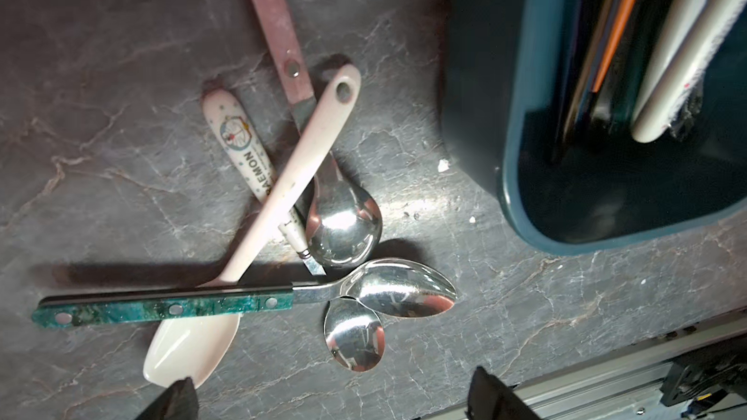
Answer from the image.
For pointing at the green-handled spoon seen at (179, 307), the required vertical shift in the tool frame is down.
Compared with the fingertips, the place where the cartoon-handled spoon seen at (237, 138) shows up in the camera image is higher.
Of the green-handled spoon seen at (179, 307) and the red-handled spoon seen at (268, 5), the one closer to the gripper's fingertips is the green-handled spoon.
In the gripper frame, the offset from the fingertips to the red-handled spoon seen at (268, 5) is 2.5 centimeters left, 9.9 centimeters up and 7.8 centimeters forward.
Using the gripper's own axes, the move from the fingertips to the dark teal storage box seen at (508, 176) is 5.9 centimeters right, 4.9 centimeters up and 3.9 centimeters forward.
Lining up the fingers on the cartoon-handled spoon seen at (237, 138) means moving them 4.2 centimeters left and 5.3 centimeters up.
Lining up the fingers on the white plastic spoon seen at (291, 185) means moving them 2.0 centimeters left and 3.3 centimeters up.
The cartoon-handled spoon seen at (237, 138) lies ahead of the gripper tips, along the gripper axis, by 7.3 centimeters.
